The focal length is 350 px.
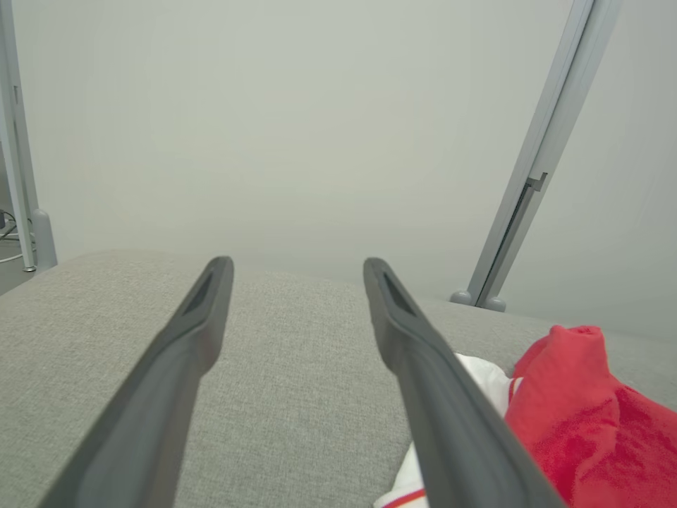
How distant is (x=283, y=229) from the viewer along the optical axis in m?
0.703

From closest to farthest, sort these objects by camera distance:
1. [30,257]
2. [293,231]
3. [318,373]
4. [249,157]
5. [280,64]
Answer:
[318,373]
[280,64]
[249,157]
[293,231]
[30,257]

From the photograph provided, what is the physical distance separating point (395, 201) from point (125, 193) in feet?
1.833

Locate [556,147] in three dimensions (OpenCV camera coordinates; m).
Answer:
(0.375, -0.184, 0.610)

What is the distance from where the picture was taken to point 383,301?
8.7 centimetres

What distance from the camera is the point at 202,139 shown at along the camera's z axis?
63.6cm

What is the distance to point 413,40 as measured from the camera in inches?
21.77

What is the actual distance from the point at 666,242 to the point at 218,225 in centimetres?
86.0

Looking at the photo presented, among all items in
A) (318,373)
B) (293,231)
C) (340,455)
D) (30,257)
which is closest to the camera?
(340,455)

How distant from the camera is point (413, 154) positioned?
0.628m

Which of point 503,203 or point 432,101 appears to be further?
point 503,203

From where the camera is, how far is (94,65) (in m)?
0.588

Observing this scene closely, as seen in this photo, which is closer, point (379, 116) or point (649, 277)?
point (379, 116)

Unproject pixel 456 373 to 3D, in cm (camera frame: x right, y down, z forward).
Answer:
(2.3, 2.4, 7.0)

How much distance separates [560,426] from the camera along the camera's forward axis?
0.714ft

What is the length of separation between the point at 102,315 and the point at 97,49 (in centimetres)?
56.2

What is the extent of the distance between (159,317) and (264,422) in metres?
0.151

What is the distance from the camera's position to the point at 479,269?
0.715 m

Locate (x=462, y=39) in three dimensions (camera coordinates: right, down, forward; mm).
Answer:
(199, -341, 549)

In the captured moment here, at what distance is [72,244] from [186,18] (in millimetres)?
563

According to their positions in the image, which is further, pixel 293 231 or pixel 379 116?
pixel 293 231

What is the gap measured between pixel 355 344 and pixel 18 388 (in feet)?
0.852

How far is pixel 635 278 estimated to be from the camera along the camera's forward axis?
0.696 meters
